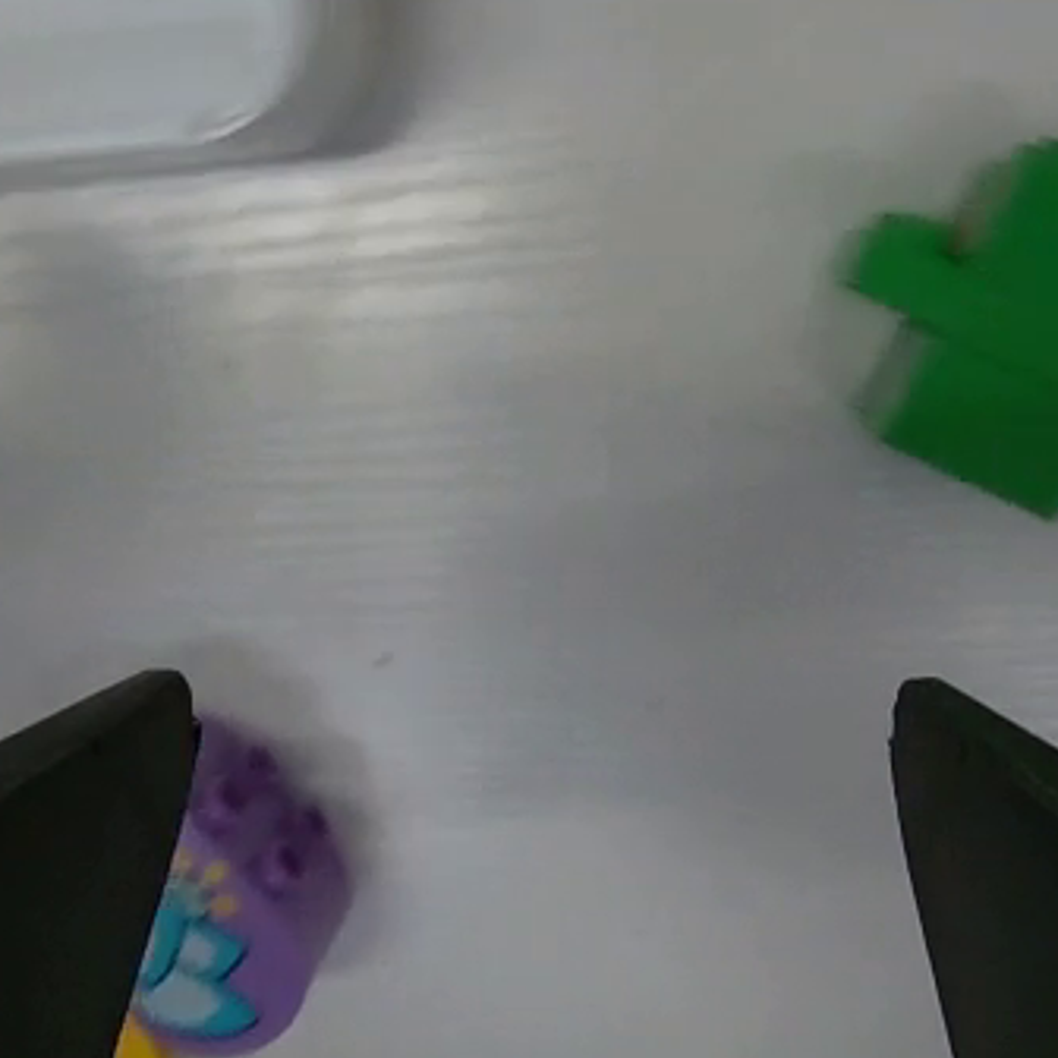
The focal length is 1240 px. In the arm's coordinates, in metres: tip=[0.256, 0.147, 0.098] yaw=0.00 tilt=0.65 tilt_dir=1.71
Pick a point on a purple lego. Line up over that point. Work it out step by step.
Purple lego: at (253, 905)
Going straight down, the gripper lands at: (606, 550)
Offset right in the image ≈ -0.061 m
Offset up in the image ≈ -0.060 m
Image right, in the arm's axes = (cos(yaw), sin(yaw)) = (cos(0.00), sin(0.00)) = (1.000, 0.000)
Image up, in the arm's axes = (-sin(yaw), cos(yaw)) = (0.000, 1.000)
Move = offset right × image right + offset up × image up = -0.061 × (1.000, 0.000) + (-0.060) × (0.000, 1.000) = (-0.061, -0.060) m
Goal = tip + move = (0.256, 0.147) + (-0.061, -0.060) = (0.195, 0.087) m
Length of the move = √((-0.061)² + (-0.060)²) = 0.086 m
Already lined up (within 0.02 m)? 0.086 ≥ 0.02, so no
